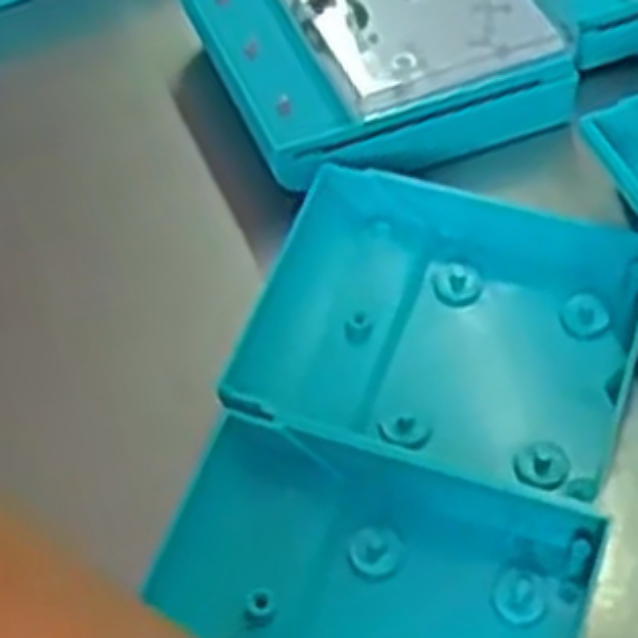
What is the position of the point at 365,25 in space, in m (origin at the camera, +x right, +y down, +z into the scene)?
(0.016, -0.103, 0.504)

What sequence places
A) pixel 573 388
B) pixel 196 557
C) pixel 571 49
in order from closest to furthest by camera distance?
1. pixel 196 557
2. pixel 573 388
3. pixel 571 49

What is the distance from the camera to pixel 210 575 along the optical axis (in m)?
0.403

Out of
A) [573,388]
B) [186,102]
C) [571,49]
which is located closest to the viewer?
[573,388]

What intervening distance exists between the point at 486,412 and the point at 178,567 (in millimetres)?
111

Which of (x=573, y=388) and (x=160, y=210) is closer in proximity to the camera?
(x=573, y=388)

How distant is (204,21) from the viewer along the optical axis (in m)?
0.532

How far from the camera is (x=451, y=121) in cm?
50.3

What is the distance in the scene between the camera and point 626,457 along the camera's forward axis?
440mm

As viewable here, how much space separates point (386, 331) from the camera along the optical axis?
18.33 inches

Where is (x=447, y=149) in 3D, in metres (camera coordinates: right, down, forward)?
(0.045, -0.060, 0.512)

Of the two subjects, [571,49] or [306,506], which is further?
[571,49]

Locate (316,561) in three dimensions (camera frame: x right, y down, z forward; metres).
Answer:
(-0.001, 0.069, 0.414)

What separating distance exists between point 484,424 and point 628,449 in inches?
1.71

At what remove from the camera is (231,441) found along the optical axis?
0.425m

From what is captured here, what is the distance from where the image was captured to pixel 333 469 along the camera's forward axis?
0.427m

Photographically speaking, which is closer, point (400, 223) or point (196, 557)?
point (196, 557)

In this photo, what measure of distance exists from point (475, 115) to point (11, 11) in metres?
0.196

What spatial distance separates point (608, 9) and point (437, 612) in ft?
0.767

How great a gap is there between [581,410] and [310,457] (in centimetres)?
8.6

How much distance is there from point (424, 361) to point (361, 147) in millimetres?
79

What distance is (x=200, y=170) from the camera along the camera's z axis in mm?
530

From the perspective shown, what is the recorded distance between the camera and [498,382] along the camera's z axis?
1.503 feet
